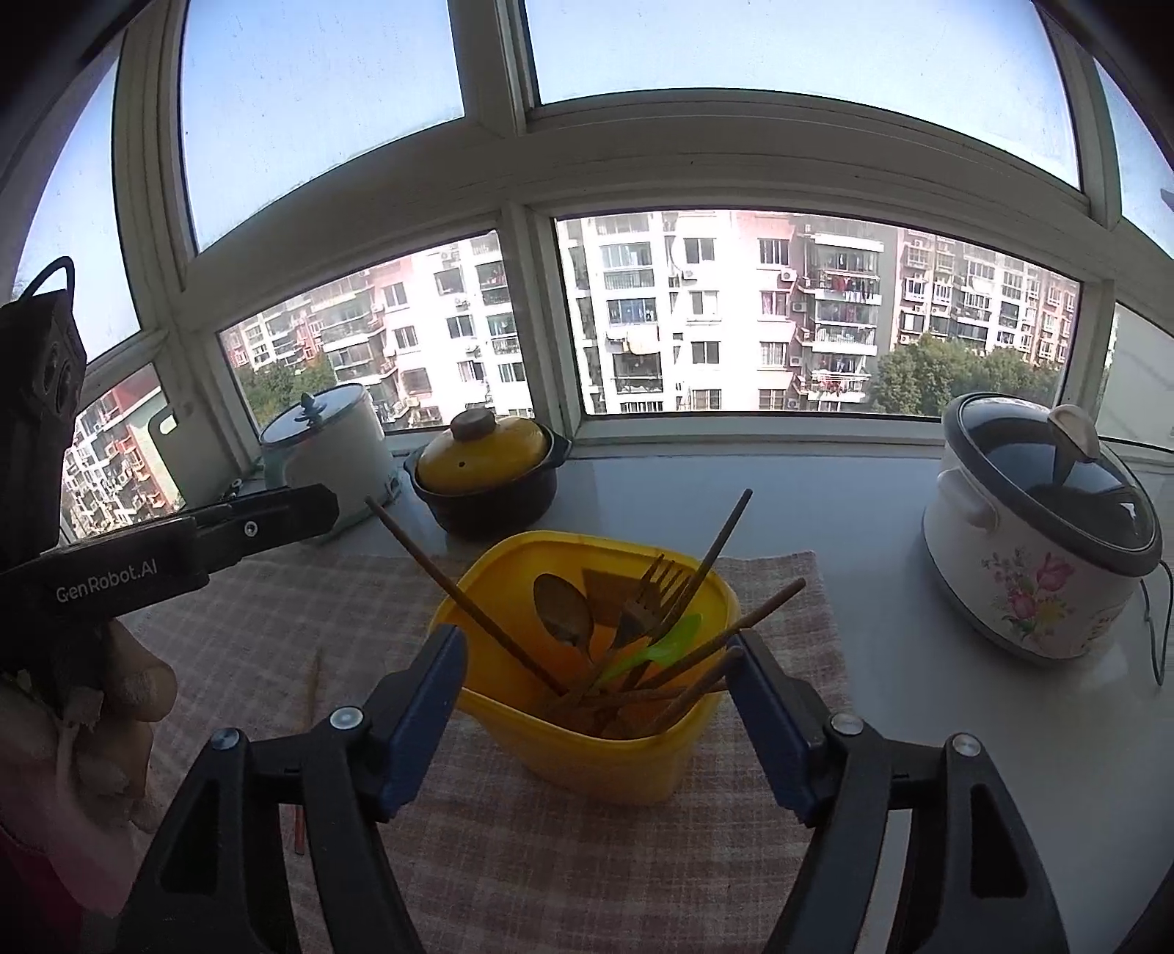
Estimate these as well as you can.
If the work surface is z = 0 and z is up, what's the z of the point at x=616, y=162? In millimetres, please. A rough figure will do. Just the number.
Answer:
367
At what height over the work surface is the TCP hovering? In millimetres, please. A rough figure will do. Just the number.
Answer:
199
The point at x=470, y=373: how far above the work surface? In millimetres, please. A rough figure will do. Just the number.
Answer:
111
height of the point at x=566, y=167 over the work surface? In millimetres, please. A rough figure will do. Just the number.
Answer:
369
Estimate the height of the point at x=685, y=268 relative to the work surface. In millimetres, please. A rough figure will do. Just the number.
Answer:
232
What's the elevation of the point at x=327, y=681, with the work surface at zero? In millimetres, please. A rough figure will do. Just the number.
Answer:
0
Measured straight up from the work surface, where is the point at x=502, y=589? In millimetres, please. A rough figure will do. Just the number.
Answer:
118
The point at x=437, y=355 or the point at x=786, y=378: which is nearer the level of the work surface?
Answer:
point at x=786, y=378
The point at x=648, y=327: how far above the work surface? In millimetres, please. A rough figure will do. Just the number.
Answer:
154
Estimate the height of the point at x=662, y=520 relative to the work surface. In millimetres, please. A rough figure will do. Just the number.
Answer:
0
